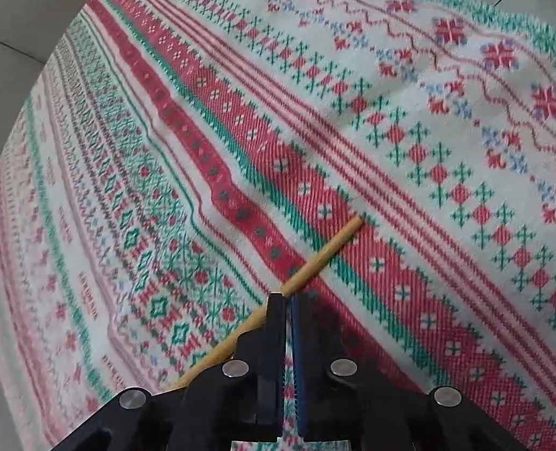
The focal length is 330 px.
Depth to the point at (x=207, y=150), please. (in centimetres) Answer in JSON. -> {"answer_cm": 17.0}
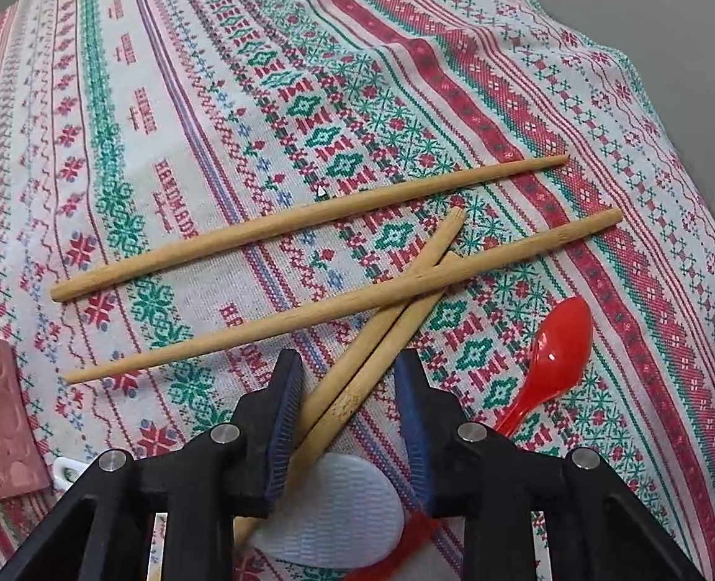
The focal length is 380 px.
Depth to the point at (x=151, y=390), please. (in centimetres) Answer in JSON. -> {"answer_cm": 12.3}
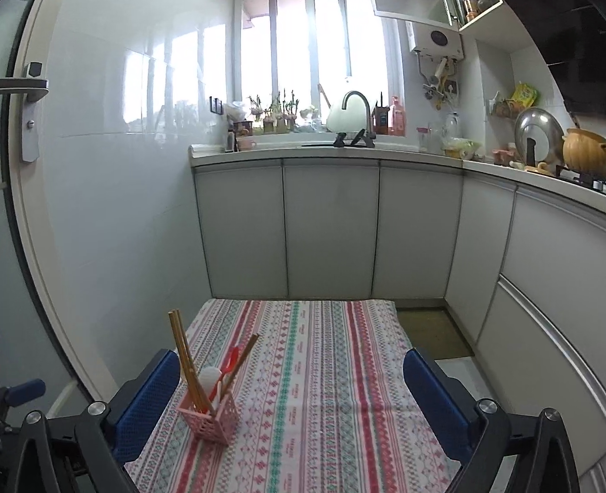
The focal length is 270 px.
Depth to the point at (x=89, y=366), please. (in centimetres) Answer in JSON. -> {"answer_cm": 35.6}
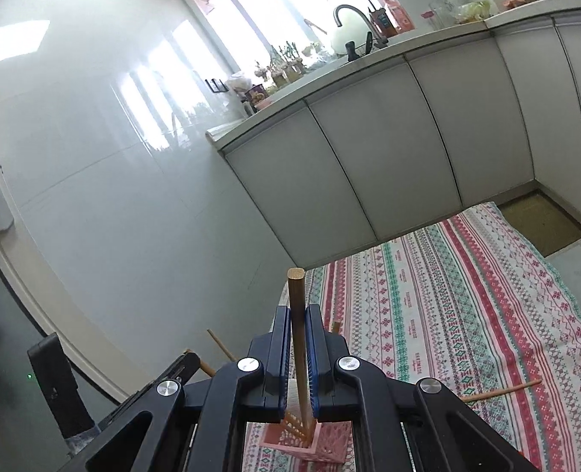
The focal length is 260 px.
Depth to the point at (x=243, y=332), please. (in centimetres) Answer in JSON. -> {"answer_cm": 78.9}
